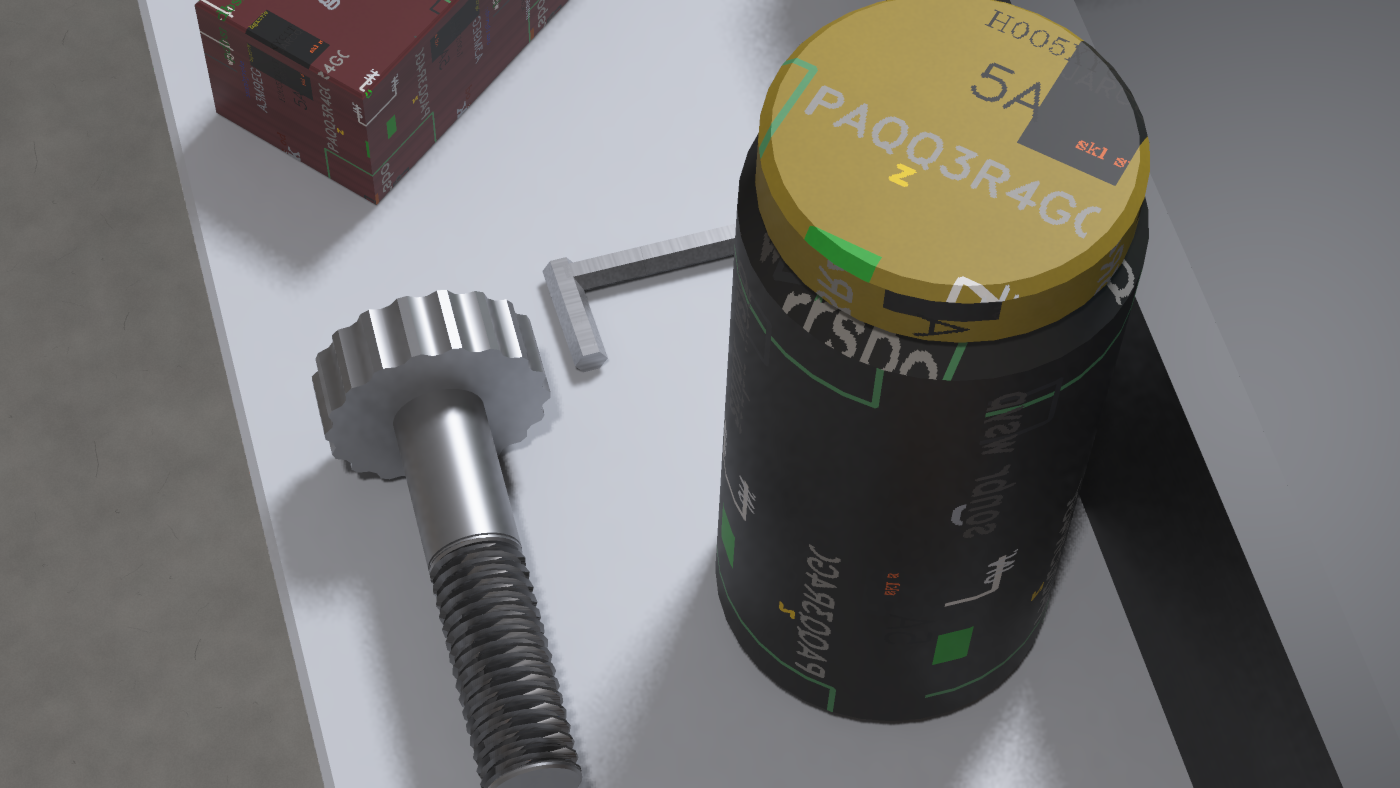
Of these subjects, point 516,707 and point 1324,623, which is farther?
point 516,707

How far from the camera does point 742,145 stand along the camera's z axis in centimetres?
62.4

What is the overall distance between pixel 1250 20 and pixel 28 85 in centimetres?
96.9

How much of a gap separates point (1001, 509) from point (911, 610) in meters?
0.04

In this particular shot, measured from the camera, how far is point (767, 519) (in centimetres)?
49.4

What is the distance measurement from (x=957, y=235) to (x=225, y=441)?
96.6 cm

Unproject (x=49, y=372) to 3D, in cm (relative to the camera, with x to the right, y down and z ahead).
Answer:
(-33.6, -1.1, 136.5)

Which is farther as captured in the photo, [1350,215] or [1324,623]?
[1350,215]

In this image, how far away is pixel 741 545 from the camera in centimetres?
51.5

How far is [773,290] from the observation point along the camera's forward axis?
0.44 meters

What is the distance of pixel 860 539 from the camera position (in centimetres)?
47.8

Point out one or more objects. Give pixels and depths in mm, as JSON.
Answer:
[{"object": "bolt", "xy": [446, 436], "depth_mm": 539}]

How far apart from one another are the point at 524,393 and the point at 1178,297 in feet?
0.45

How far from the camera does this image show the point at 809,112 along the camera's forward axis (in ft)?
1.43

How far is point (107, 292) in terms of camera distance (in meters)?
1.39

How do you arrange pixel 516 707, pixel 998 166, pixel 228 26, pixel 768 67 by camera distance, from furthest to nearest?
pixel 768 67
pixel 228 26
pixel 516 707
pixel 998 166

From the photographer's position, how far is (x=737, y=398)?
48.2 cm

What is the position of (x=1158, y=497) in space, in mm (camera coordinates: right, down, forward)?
(90, 20, 522)
